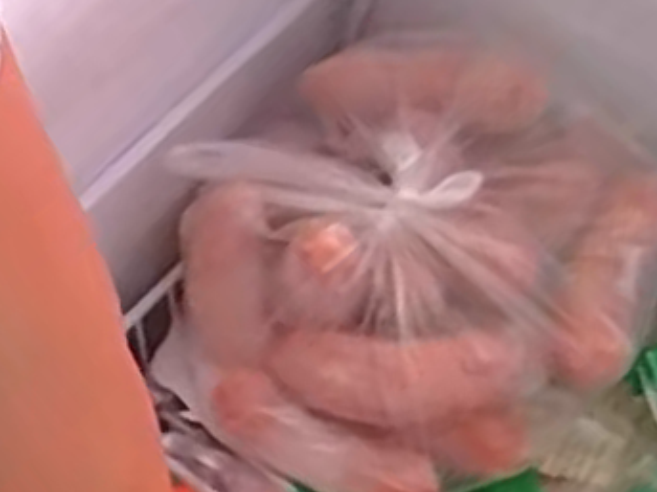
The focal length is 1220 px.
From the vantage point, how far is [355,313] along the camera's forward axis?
0.590 metres

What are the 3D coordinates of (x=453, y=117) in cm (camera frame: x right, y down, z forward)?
(6.2, -6.5, 63.7)

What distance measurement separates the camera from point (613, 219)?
635 millimetres

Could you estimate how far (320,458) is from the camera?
59.0 cm

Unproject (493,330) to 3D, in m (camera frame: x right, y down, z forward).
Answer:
(0.075, 0.039, 0.584)

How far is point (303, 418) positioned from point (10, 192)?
13.55 inches

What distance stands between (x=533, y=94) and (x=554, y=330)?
5.28 inches

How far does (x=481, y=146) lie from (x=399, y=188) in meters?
0.059

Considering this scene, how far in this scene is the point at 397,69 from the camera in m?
0.646

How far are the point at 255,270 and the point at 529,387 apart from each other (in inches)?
5.67

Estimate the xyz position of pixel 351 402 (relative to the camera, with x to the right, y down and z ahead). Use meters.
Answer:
(0.010, 0.074, 0.577)

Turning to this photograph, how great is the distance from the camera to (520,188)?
24.73 inches

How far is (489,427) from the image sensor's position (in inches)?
23.42

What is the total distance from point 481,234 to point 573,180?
0.070 meters

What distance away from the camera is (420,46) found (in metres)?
0.651

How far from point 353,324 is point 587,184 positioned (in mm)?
144

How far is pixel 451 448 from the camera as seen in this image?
1.936 feet

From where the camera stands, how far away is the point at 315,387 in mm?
585
